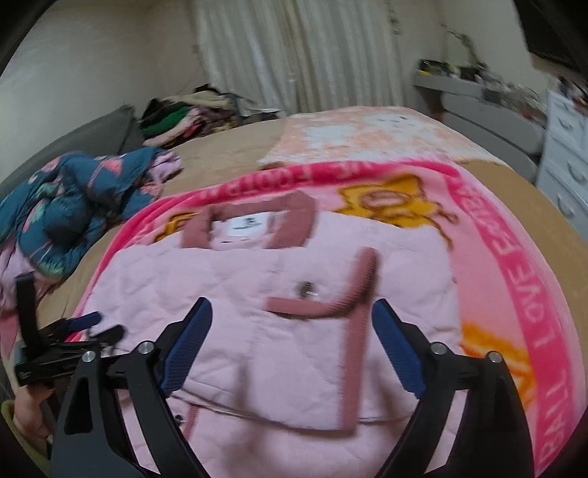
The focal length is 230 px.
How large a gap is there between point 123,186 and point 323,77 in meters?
2.217

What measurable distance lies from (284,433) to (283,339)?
0.084 meters

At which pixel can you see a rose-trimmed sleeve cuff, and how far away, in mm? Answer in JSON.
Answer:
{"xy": [360, 294], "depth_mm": 167}

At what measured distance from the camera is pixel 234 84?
201.9 cm

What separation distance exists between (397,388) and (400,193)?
342mm

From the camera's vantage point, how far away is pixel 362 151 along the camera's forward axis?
23.02 inches

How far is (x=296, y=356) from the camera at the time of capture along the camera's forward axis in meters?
0.147

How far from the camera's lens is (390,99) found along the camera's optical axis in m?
1.972

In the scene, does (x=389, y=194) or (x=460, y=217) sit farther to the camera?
(x=389, y=194)

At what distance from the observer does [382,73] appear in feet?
5.891

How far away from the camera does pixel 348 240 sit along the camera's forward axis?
281 millimetres

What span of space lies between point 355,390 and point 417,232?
0.614 ft

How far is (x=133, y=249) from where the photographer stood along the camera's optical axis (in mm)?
314

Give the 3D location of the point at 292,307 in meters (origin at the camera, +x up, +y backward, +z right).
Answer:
(-0.052, -0.173, 0.000)

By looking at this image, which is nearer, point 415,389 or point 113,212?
point 415,389

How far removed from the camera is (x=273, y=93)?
2.116m

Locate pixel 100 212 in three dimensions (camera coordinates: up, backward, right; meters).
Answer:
(0.109, -0.609, -0.719)

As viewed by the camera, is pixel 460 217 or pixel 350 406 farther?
pixel 460 217
